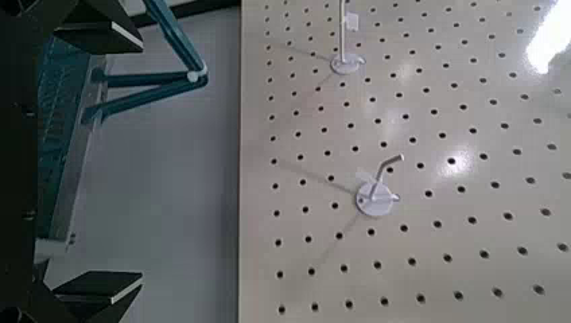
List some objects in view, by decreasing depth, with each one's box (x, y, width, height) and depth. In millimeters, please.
1. white metal hook: [331, 0, 34, 74], 352 mm
2. teal metal rack: [36, 0, 173, 245], 300 mm
3. beige pegboard: [240, 0, 331, 323], 274 mm
4. white metal hook: [356, 155, 48, 62], 272 mm

